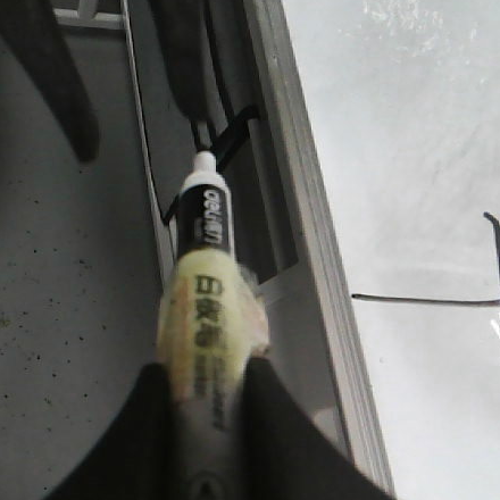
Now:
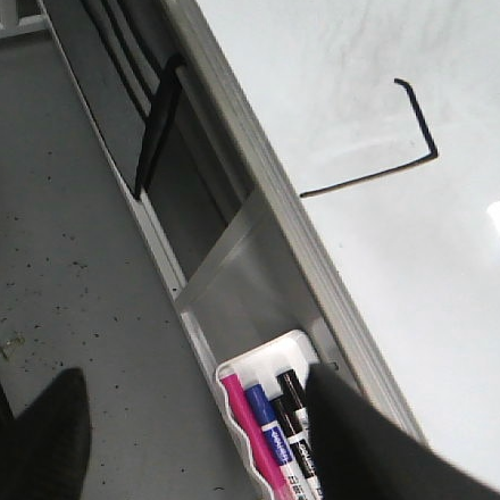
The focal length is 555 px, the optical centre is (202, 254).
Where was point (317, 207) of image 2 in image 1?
[367, 313]
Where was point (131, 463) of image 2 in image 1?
hidden
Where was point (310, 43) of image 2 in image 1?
[405, 149]
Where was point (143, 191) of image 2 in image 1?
[174, 219]
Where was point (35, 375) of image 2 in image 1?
[10, 362]
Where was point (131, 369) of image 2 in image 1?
[105, 383]
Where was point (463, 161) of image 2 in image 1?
out of view
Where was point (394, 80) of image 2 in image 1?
[484, 213]
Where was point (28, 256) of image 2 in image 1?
[38, 241]
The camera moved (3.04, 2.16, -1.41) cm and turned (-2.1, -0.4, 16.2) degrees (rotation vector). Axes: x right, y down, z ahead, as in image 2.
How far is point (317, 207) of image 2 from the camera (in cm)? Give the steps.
Same point in image 1: (367, 313)
Lens distortion: small
With the camera's turn undone = (367, 313) rotated by (2.1, 0.4, -16.2) degrees = (378, 244)
Parallax in x = 378 - 317 = 61 px
Pixels from centre = 378 - 202 = 176 px
Depth = (focal length * move right - pixels from centre * move ahead) / parallax = (555 * 3.04 - 176 * (-1.41)) / 61 = (1687.2 - (-248.16)) / 61 = 1935.36 / 61 = 31.7 cm
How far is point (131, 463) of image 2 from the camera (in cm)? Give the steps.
Same point in image 1: hidden, so can't triangulate
Depth by eye ≈ 102.9 cm
